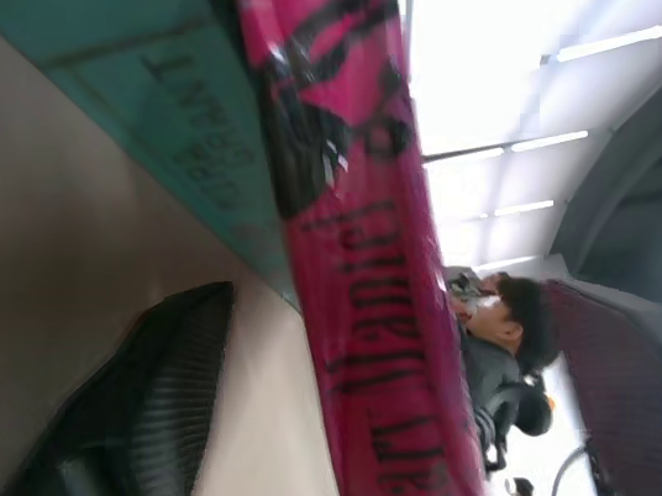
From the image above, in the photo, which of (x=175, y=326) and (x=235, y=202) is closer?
(x=175, y=326)

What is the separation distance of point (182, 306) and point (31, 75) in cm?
4.6

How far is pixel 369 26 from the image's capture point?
2.45 inches

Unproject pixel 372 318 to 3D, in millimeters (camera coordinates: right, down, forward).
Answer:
(5, 9, 64)

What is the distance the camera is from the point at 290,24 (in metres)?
0.06

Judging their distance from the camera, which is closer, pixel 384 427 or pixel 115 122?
pixel 384 427

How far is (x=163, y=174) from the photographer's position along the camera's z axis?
103 millimetres

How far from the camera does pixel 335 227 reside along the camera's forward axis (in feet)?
0.21

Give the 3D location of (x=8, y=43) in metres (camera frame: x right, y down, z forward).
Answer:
(-0.050, -0.032, 0.077)

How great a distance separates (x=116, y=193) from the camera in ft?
0.30

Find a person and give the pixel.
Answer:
(504, 327)

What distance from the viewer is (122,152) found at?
9.5 cm

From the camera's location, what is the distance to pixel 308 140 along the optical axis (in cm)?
6.3

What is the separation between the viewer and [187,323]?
7.5 centimetres

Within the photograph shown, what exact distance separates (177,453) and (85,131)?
59 millimetres

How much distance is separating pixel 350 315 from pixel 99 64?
5.9cm

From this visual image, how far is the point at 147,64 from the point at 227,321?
1.88 inches

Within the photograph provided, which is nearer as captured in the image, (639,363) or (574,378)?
(639,363)
